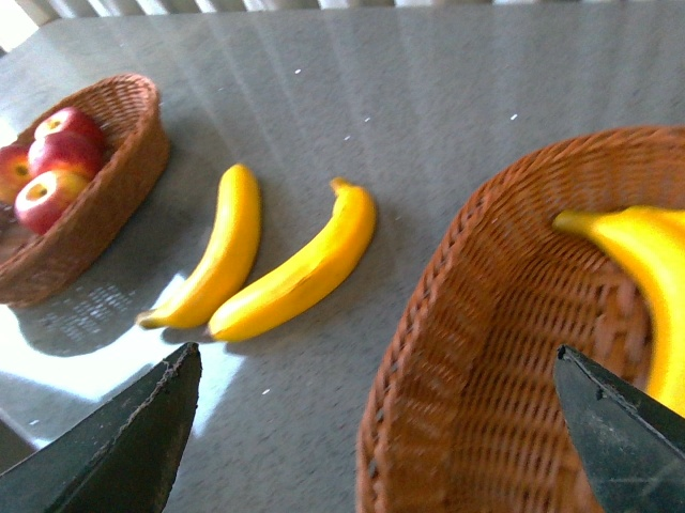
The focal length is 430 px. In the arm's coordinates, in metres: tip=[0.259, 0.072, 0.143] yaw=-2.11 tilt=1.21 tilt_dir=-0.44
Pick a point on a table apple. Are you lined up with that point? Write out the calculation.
Table apple: pixel (48, 195)
Where the gripper would land if it went straight down: (432, 495)
Offset right in the image ≈ -0.341 m
Offset up in the image ≈ 0.264 m
Image right, in the arm's axes = (cos(yaw), sin(yaw)) = (cos(-2.11), sin(-2.11)) = (-0.513, -0.858)
Image up, in the arm's axes = (-sin(yaw), cos(yaw)) = (0.858, -0.513)
Move = offset right × image right + offset up × image up = -0.341 × (-0.513, -0.858) + 0.264 × (0.858, -0.513) = (0.401, 0.157) m
New position = tip + move = (0.259, 0.072) + (0.401, 0.157) = (0.660, 0.229) m
Length of the move = √(0.401² + 0.157²) = 0.431 m
Lined up (within 0.02 m)? 0.431 ≥ 0.02, so no
